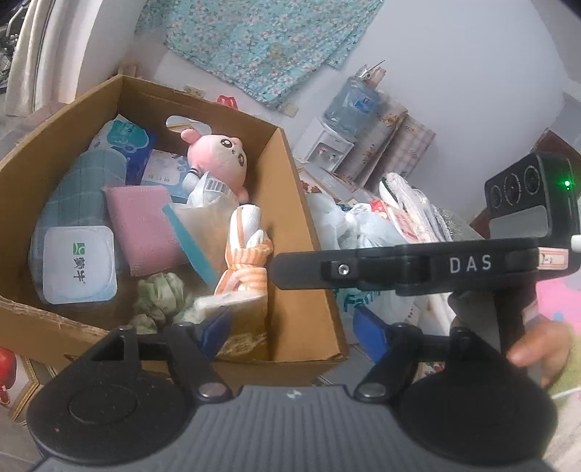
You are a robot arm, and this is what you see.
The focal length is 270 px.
which of the orange-striped towel at 247,265 and the crumpled green cloth at 160,294 does the camera see from farther away

the orange-striped towel

Give the depth of the teal checked cloth at 78,185 relative to the camera. No need to be exact.

roughly 0.21 meters

I want to know how far the pink cloth at 143,228 is from the blue wipes pack at 125,143. No need to be exact.

roughly 0.16 meters

